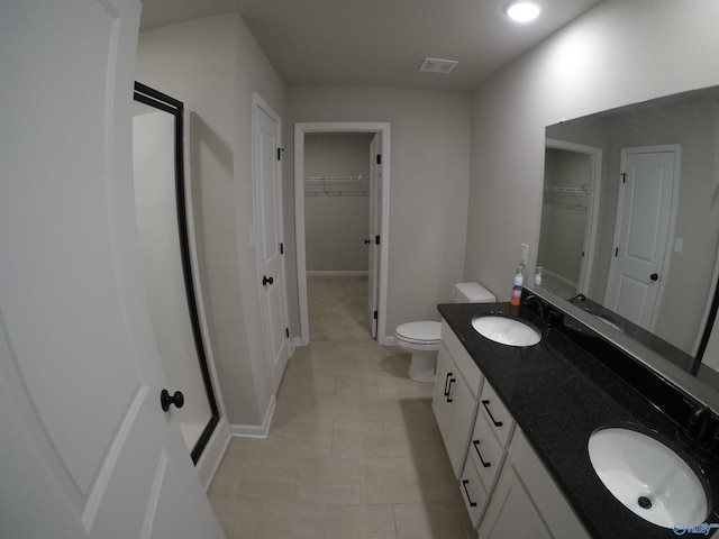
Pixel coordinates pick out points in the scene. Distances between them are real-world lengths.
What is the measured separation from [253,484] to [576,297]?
6.54 ft

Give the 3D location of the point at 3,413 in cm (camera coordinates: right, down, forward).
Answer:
(-46, 19, 37)

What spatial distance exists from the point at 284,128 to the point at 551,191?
80.7 inches

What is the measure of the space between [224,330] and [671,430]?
1.93 metres

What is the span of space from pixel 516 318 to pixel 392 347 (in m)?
1.49

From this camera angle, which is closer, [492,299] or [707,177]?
[707,177]

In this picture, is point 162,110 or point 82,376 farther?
point 162,110

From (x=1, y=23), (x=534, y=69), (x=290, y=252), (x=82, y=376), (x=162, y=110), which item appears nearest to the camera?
(x=1, y=23)

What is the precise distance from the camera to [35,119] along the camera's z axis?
0.45m

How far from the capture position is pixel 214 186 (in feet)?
4.78

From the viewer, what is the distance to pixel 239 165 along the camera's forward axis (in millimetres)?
1493

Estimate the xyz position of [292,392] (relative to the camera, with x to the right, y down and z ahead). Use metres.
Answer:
(-0.54, 0.99, 2.28)

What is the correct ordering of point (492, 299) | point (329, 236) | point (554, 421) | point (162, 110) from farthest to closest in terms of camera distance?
point (329, 236) > point (492, 299) > point (162, 110) > point (554, 421)

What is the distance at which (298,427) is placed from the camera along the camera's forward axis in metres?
1.95

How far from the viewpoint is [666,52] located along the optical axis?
3.30 ft

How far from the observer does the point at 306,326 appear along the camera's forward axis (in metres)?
2.92

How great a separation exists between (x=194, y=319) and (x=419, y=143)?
2215 mm

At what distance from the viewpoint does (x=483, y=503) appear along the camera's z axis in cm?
117

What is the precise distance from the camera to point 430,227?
2.68 m

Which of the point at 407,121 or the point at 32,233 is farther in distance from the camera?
the point at 407,121

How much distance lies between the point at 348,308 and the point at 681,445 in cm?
320

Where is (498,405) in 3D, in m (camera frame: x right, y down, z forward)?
(0.53, 0.53, 1.09)

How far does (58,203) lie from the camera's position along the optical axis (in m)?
0.49
